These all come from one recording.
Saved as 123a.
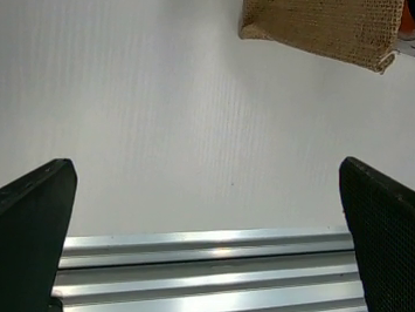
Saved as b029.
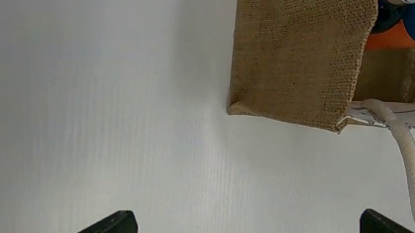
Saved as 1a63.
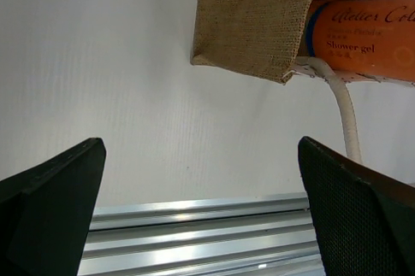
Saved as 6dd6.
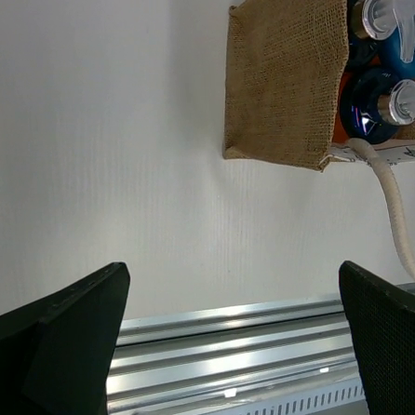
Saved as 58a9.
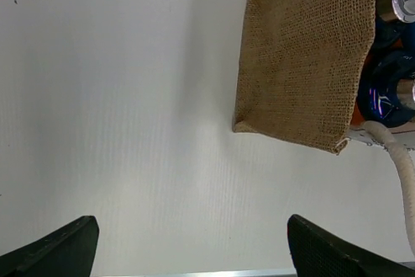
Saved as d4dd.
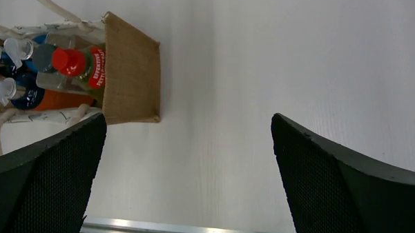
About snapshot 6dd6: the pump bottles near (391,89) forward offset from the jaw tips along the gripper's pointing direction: 5 in
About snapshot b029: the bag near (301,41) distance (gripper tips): 6 in
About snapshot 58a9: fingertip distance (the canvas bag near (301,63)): 7 in
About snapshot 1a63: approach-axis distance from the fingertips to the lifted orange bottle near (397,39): 3 in
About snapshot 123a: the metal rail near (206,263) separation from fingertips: 11 in
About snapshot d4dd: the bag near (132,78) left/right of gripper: left
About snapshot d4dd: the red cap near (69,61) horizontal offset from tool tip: left by 5 in
